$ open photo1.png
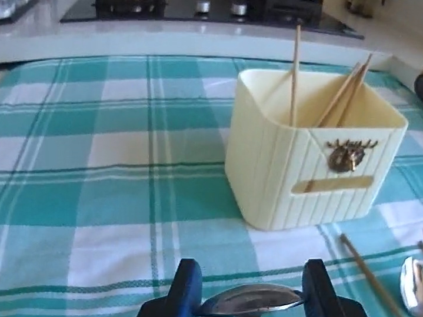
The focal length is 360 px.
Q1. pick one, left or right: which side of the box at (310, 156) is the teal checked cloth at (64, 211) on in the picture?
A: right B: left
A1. B

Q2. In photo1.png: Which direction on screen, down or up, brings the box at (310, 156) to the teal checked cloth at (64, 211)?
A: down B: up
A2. A

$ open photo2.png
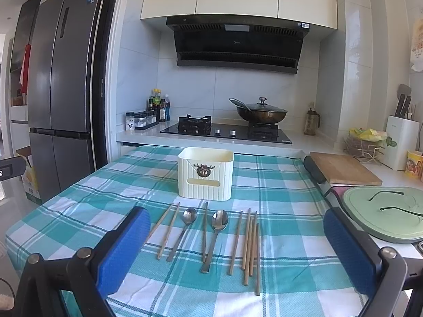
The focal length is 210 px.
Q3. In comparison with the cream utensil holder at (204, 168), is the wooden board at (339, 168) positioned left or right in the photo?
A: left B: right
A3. B

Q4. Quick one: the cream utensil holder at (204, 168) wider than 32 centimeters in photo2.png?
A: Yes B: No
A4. B

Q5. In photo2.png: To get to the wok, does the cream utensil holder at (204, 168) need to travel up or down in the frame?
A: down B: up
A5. B

